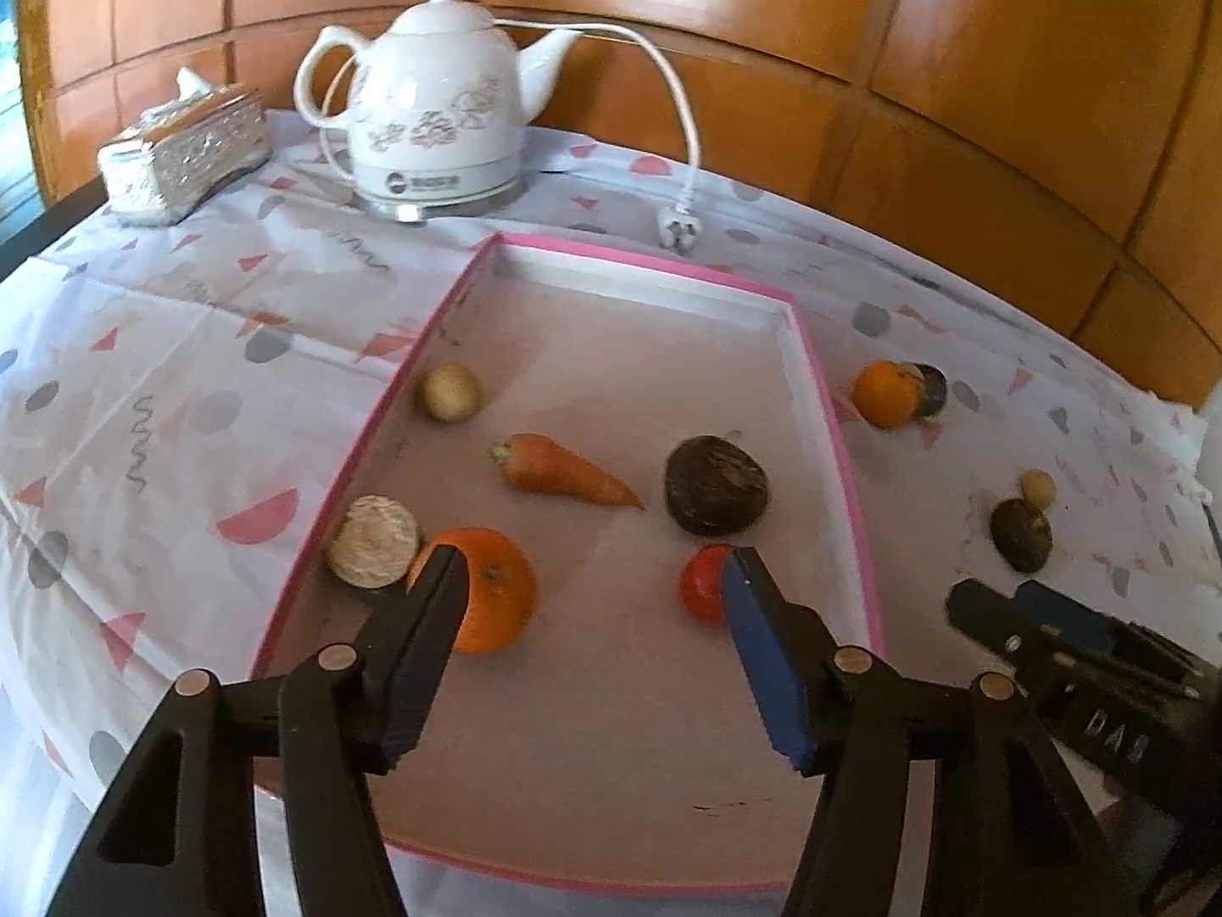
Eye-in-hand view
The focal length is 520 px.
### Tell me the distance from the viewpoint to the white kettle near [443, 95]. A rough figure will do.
about 12 inches

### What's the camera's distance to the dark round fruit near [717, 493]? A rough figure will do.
about 7 inches

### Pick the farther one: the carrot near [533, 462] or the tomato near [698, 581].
the carrot

